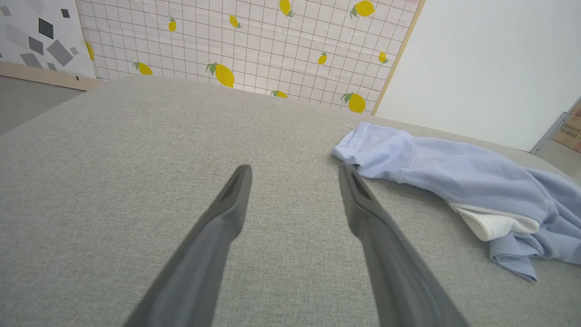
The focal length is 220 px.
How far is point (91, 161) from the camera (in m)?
0.228
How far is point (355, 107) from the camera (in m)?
0.995
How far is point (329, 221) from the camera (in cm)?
22.1
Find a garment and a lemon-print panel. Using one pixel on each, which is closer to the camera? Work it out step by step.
Garment: pixel (454, 172), depth: about 25.0 cm
Lemon-print panel: pixel (254, 50), depth: about 87.3 cm
Comparison: 25.0 < 87.3
Answer: garment
